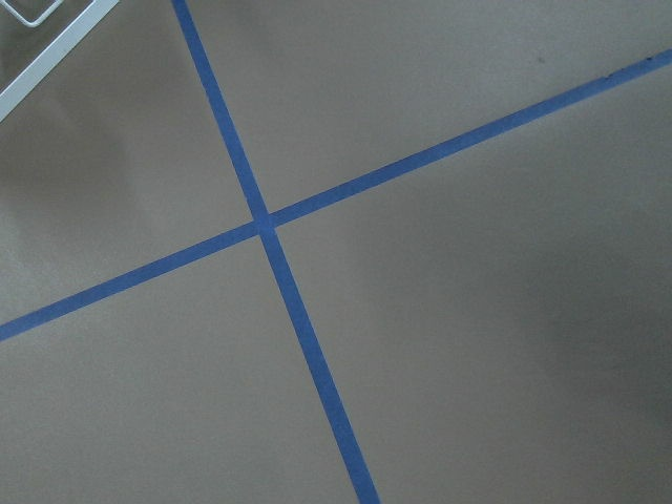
Camera-to-surface at (x=444, y=357) range? (Unit: inches) Tell me briefly. -> 10.5 inches, roughly.
Could you check if the surface at (x=665, y=398) is closer to the camera than 14 inches? Reply YES or NO. -> YES
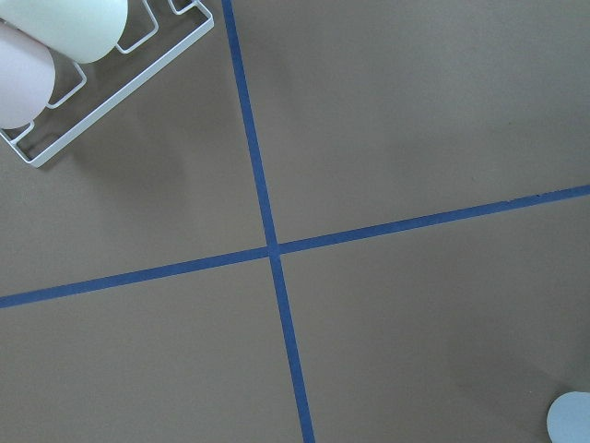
Camera-to-surface at (x=255, y=170) range? (Unit: inches) Tell me briefly. -> 16.3 inches, roughly.
Could you check if the surface at (x=135, y=329) is closer to the camera than 40 inches? Reply YES or NO. -> YES
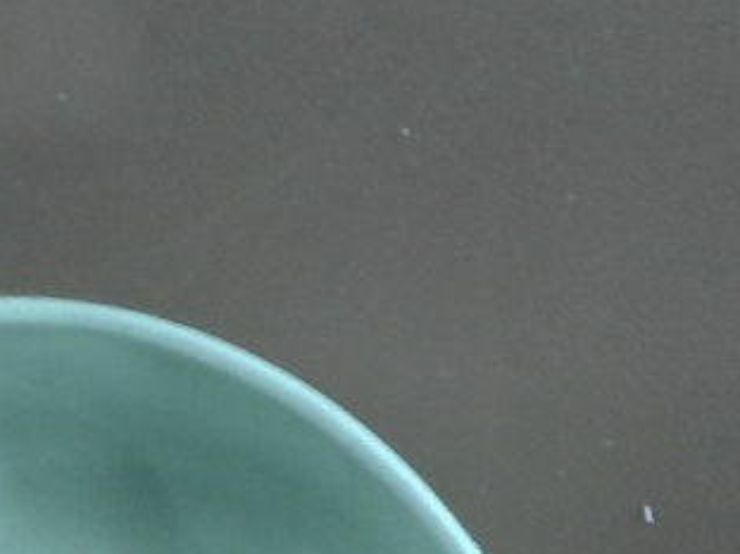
Camera-to-surface at (x=322, y=231) range? (Unit: inches) Tell me briefly. -> 7.1 inches, roughly.
Could you check if the surface at (x=174, y=17) is closer to the camera than 3 inches? Reply YES or NO. -> NO
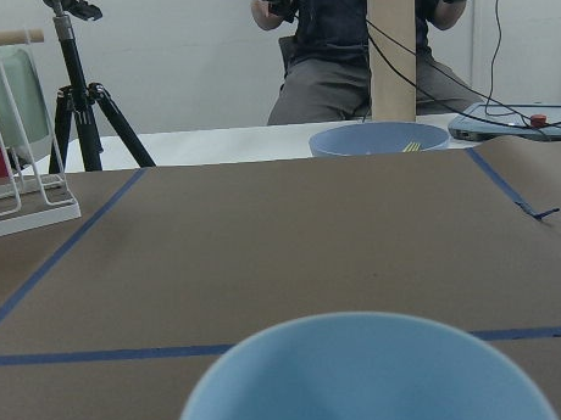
Camera-to-surface at (x=135, y=348) range? (Unit: inches) Tell me briefly. -> 13.6 inches, roughly.
Could you check if the surface at (x=540, y=139) is closer to the camera than 50 inches? Reply YES or NO. -> YES
